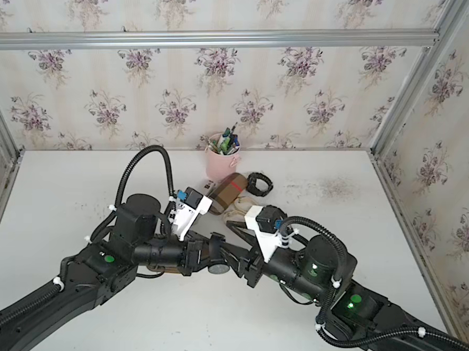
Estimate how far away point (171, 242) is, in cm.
66.2
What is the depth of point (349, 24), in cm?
96.7
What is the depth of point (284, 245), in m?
0.606
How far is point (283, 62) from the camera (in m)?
1.046
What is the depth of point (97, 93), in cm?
110.5
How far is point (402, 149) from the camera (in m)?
1.161
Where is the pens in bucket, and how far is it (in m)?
(228, 143), 1.072 m
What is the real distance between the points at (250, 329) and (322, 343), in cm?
15.9
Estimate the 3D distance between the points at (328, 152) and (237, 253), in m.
0.753
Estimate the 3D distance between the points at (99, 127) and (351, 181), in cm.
77.7
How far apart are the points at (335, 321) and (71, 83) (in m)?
0.888
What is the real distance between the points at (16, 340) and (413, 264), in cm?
93.6
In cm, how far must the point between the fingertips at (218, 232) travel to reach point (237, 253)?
7.4
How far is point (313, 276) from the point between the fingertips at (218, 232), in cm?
19.0
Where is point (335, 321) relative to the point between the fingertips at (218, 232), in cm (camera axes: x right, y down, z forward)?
16.0, 11.6, -12.9
